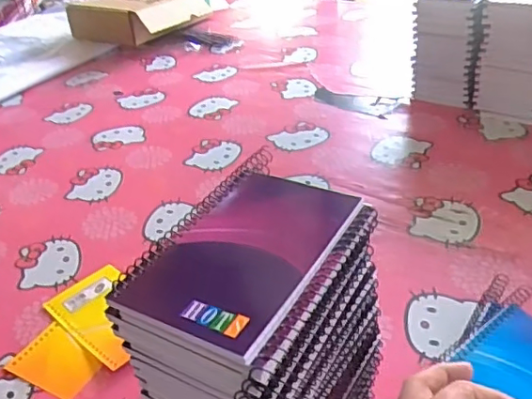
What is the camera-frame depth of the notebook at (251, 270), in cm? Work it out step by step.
Opposite edges: (268, 151), (146, 324)
Real size across the view ≈ 11.6 cm
Apparent size = √((268 − 146)² + (324 − 151)²) = 212 px
Focal length ≈ 570 px
Depth = focal length × real size / apparent size = 570 × 11.6 / 212 = 31.2 cm
